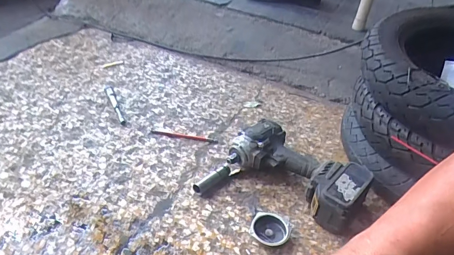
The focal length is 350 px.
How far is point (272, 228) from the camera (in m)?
0.567
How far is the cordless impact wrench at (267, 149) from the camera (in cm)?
64.2
